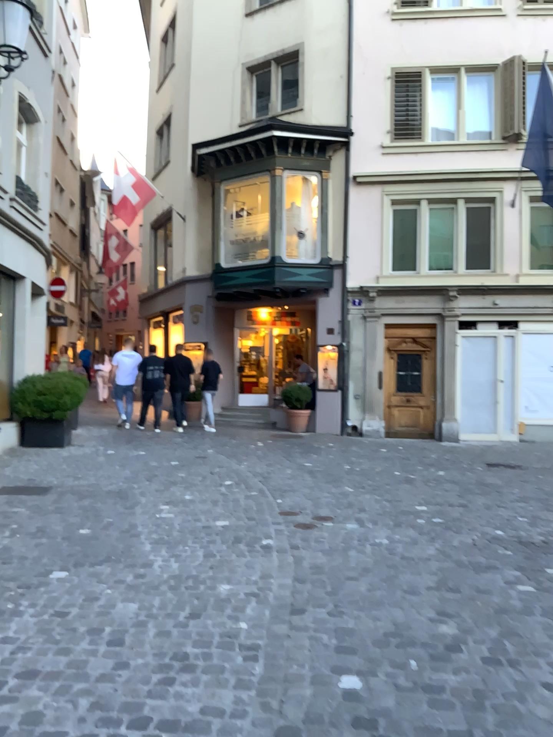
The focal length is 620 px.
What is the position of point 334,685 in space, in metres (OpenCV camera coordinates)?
(0.24, 1.33, 2.55)

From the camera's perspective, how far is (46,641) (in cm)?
290

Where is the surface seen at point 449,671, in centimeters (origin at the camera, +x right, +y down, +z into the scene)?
(75, 134, 267)

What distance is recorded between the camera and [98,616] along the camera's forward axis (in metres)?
3.20

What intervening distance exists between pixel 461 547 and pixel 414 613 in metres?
1.43

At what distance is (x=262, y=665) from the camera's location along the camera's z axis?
2.72m

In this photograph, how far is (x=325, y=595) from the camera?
11.8 feet

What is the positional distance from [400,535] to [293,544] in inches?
35.1

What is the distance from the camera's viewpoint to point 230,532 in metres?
4.99

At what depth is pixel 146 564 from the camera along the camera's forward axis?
4090 millimetres

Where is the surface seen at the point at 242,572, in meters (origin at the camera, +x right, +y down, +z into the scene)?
(-0.21, 1.37, 3.99)

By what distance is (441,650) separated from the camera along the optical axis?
2871mm

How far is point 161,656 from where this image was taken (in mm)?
2766

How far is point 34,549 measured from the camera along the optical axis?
4340mm
